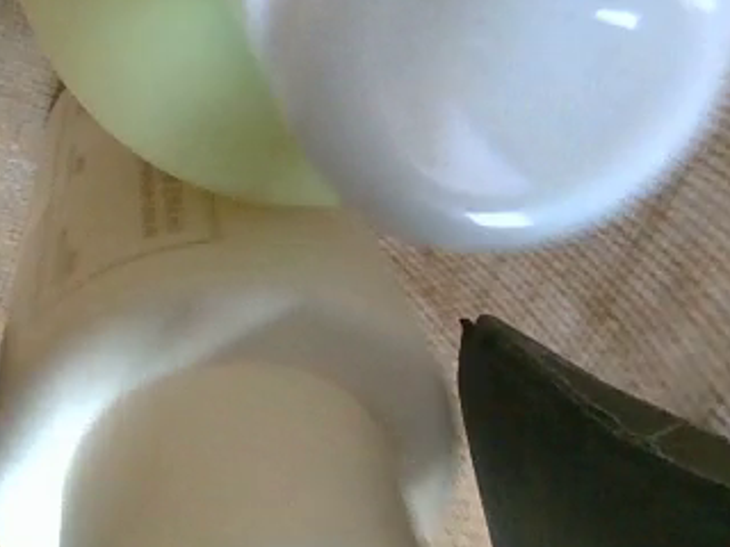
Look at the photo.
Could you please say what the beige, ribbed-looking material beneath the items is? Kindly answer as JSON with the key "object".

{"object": "fabric"}

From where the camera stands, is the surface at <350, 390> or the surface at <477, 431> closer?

the surface at <350, 390>

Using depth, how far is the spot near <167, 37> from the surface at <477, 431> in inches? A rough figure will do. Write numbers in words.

three inches

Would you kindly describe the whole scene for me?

This is a blurry close-up of several smooth items on a beige, ribbed fabric. A glossy white round item and a pale green rounded one are at the top, with a cream-coloured item bearing faint print at the lower left. A dark, pointed shape comes in at the lower right.

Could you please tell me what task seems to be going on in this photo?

The camera seems to be close in on some smooth, rounded items on a fabric surface, perhaps to handle them, though the exact task isn't clear.

